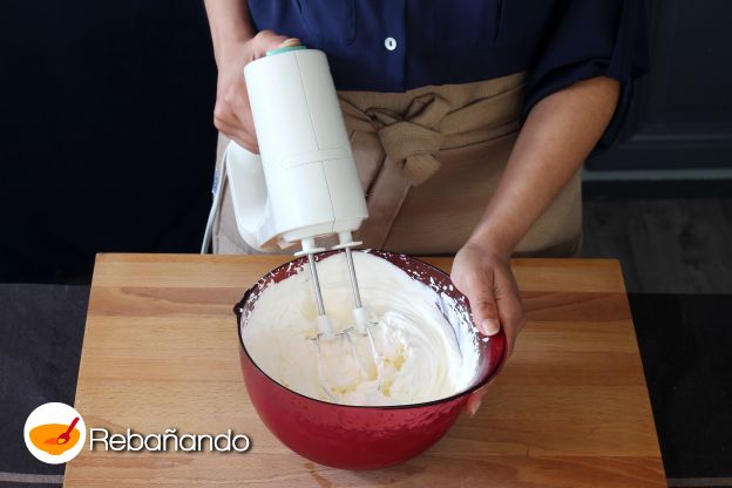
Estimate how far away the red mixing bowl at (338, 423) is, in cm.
82.5
